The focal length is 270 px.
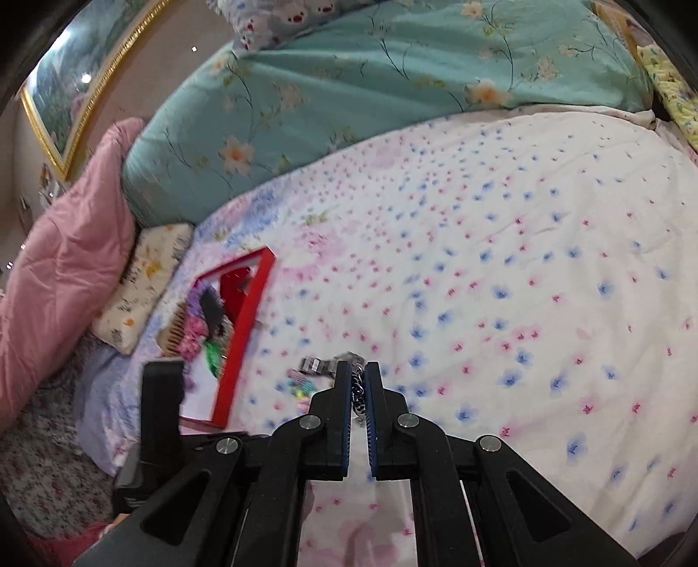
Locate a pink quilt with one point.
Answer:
(65, 262)

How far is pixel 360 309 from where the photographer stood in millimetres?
285

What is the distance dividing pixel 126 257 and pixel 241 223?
1.552ft

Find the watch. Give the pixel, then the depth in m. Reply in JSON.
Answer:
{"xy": [319, 364], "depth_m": 0.275}

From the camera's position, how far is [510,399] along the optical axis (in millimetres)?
147

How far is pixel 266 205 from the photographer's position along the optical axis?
0.564m

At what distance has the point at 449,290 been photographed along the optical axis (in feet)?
0.763

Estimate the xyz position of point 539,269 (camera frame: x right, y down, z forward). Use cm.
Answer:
(16.1, -2.5, 19.3)

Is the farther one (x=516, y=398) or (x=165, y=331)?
(x=165, y=331)

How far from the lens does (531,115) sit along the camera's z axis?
0.346 meters

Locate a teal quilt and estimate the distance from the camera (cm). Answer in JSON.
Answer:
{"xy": [393, 87], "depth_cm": 40.3}

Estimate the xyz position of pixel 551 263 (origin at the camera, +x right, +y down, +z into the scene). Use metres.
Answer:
(0.174, -0.032, 0.191)

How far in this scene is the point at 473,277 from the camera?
0.228m

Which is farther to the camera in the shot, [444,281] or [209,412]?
[209,412]

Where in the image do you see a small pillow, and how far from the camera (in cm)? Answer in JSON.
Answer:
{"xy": [139, 279], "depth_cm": 64.7}

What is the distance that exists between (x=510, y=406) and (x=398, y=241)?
0.774ft

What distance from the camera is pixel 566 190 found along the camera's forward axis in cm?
22.0

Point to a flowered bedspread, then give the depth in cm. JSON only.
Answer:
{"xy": [524, 262], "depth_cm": 20.7}

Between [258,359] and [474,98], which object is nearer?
[258,359]

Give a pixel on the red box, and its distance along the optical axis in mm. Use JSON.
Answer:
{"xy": [244, 332], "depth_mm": 340}

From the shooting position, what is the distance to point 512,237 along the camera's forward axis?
231 millimetres

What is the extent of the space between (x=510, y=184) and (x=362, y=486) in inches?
14.10

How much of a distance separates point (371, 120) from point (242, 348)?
48.8cm
